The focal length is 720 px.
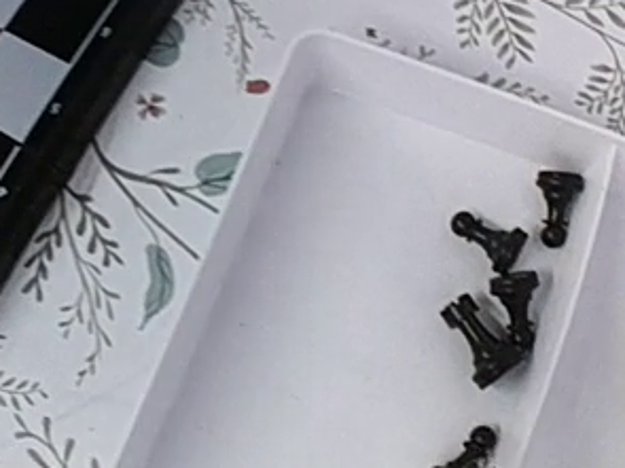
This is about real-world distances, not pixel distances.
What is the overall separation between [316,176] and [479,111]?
0.057 meters

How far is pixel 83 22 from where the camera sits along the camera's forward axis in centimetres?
23.2

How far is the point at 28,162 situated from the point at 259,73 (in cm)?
8.4

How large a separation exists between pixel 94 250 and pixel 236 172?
58mm

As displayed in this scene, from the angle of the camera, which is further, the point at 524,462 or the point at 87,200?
the point at 87,200

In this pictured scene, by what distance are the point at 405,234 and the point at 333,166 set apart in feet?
0.106

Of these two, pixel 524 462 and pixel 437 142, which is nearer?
pixel 524 462

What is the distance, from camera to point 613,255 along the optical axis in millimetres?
226

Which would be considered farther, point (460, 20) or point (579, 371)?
point (460, 20)

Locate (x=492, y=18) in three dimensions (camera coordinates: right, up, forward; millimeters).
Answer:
(66, 76, 248)

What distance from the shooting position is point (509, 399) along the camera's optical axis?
218 millimetres

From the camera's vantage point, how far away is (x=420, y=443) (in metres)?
0.216

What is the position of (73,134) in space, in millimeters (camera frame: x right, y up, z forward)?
(-78, 32, 225)

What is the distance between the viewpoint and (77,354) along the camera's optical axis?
0.738ft

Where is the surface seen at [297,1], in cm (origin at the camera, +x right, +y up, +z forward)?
(-0.5, 8.3, 25.0)

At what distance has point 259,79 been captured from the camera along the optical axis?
24.4 cm

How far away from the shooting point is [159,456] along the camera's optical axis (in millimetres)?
217

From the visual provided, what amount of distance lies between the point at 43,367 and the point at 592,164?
0.188 metres

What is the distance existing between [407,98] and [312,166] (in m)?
0.038

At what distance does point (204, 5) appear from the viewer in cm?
25.0

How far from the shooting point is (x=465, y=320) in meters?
0.217
